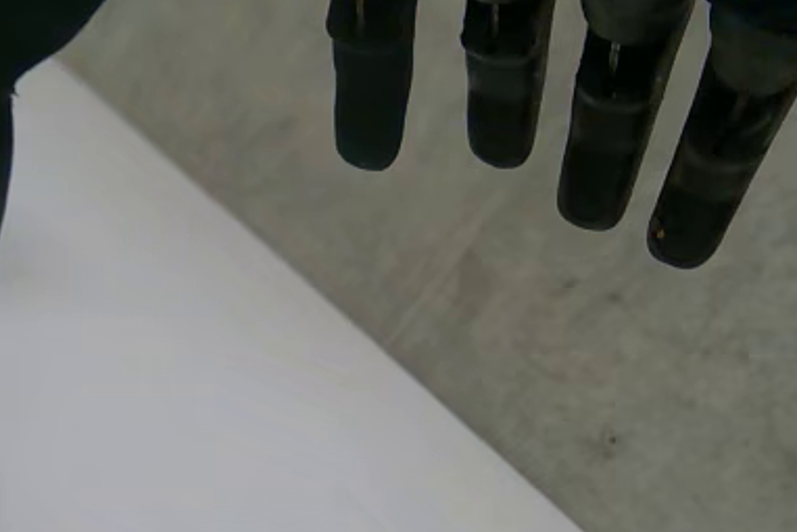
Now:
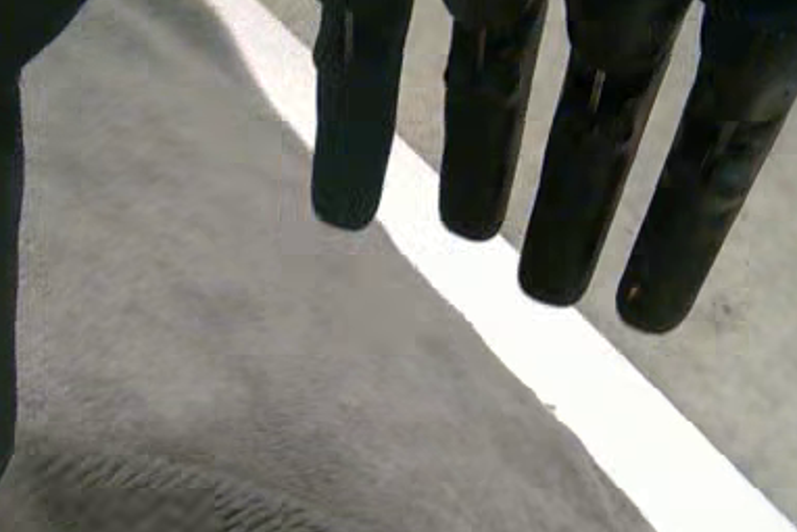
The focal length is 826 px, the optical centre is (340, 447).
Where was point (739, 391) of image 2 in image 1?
[631, 509]
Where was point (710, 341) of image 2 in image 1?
[602, 466]
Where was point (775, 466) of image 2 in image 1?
out of view
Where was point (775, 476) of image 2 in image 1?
out of view
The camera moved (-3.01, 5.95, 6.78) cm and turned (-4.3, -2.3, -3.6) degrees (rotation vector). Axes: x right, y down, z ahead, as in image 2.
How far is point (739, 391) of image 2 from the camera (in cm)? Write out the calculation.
In image 1: (631, 509)
Lens distortion: small
Corrected for the turn = (631, 509) rotated by (4.3, 2.3, 3.6) degrees = (665, 467)
Shift in y = 467 - 391 = 76 px
Pixels from centre = 467 - 447 = 20 px
Depth = (focal length * move down - pixels from centre * move ahead) / shift = (826 * 5.95 - 20 * 6.78) / 76 = (4914.7 - 135.6) / 76 = 4779.1 / 76 = 62.9 cm
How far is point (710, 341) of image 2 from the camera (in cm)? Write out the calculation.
In image 1: (602, 466)
Lens distortion: small
Corrected for the turn = (602, 466) rotated by (4.3, 2.3, 3.6) degrees = (639, 422)
Shift in y = 422 - 341 = 81 px
Pixels from centre = 422 - 447 = -25 px
Depth = (focal length * move down - pixels from centre * move ahead) / shift = (826 * 5.95 - (-25) * 6.78) / 81 = (4914.7 - (-169.5)) / 81 = 5084.2 / 81 = 62.8 cm
